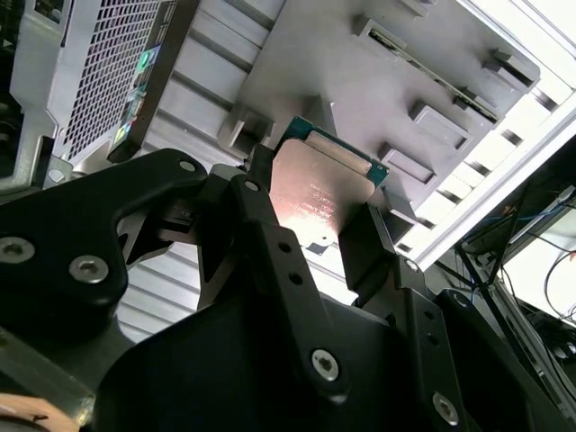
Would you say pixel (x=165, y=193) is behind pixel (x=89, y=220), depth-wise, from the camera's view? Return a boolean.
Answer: true
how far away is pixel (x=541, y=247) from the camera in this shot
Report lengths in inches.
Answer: 50.1 in
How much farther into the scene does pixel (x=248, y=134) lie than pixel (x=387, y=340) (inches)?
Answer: 9.6 in
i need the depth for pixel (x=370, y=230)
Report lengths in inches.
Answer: 5.4 in
